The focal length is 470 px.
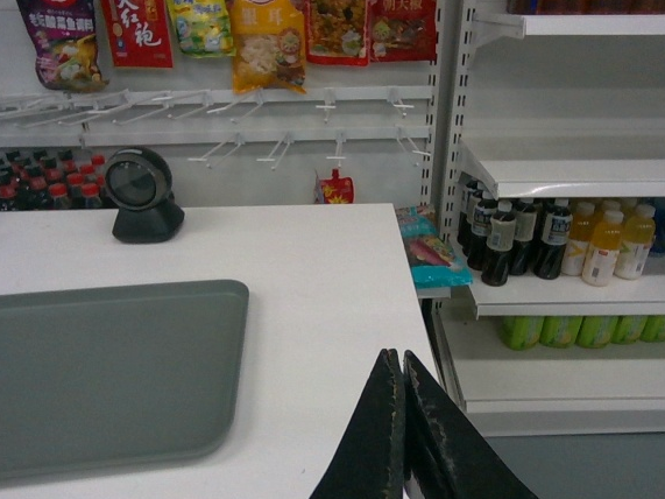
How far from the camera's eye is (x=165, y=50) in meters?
1.068

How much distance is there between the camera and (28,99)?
1148 mm

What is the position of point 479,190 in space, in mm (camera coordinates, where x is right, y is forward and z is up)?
(365, 1149, 148)

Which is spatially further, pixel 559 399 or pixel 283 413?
pixel 559 399

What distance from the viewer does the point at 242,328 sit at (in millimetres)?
504

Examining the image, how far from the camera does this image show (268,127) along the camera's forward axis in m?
1.190

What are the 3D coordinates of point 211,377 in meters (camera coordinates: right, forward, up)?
(-0.116, 0.450, -0.122)

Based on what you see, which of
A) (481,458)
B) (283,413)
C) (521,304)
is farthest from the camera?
(521,304)

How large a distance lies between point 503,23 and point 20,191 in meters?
1.096

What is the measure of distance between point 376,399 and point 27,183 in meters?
1.247

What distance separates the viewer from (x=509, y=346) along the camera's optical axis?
1280 mm

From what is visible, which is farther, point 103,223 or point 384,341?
point 103,223

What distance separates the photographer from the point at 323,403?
1.377 feet

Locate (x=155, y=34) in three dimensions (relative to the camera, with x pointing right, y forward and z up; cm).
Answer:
(-39.2, 105.3, 47.8)

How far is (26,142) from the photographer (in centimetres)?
120.4

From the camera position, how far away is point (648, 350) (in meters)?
1.255

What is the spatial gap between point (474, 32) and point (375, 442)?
119.5cm

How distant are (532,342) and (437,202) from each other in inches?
18.50

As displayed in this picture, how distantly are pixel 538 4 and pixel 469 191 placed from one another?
0.449 meters

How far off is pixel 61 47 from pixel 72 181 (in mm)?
299

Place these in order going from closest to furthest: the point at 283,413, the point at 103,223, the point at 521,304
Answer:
the point at 283,413 → the point at 103,223 → the point at 521,304

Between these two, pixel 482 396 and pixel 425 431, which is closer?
pixel 425 431

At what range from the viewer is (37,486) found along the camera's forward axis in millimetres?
362
